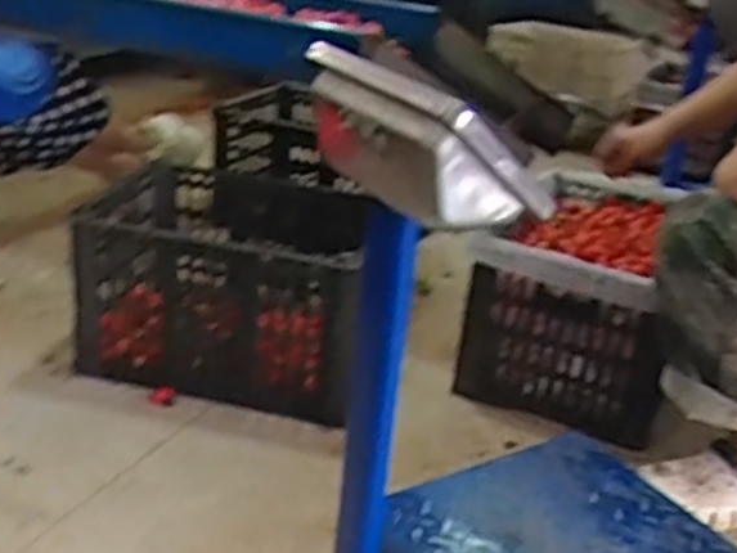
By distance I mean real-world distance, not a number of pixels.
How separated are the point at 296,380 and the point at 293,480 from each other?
0.608 feet

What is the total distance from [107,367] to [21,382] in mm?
133

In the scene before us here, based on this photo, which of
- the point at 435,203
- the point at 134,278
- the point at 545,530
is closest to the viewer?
the point at 435,203

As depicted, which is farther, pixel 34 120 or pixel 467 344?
pixel 34 120

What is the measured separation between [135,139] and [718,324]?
1461 millimetres

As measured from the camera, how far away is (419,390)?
153.5 cm

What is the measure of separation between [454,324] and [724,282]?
2.485ft

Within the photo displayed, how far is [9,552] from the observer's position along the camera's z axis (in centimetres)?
117.1

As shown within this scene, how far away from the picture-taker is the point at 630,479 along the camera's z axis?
1.27 m

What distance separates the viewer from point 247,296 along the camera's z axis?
5.056ft

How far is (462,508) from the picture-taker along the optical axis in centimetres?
118.7

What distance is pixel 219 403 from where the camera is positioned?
1499mm

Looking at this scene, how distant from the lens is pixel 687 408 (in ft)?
4.31

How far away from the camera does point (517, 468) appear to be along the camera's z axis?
1.27m

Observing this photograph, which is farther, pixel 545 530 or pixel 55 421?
pixel 55 421

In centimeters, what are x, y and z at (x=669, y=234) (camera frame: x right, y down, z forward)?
(38.3, -5.3, 121.2)

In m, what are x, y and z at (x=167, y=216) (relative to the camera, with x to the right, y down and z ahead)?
(-0.365, -0.109, 1.731)

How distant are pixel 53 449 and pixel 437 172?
869 millimetres

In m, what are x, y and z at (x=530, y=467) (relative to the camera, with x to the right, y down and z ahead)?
(0.217, 0.256, 1.274)

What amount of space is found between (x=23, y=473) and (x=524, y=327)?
30.42 inches

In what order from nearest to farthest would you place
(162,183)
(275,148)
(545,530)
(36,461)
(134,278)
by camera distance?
(545,530)
(36,461)
(134,278)
(162,183)
(275,148)

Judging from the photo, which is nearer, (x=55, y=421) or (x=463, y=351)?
(x=55, y=421)

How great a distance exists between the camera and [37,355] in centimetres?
157.3
